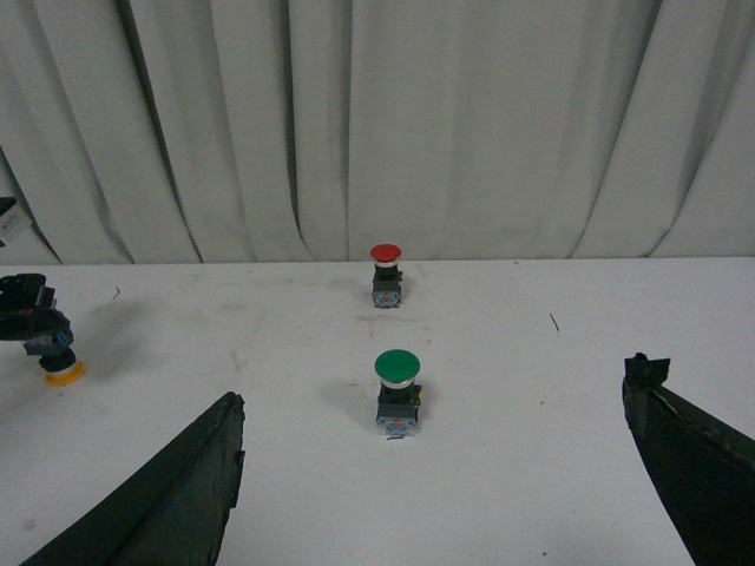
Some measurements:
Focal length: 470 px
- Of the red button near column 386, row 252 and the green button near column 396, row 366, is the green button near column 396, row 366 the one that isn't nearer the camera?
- No.
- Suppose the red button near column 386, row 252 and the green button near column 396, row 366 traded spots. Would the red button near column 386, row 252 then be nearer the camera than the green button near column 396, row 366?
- Yes.
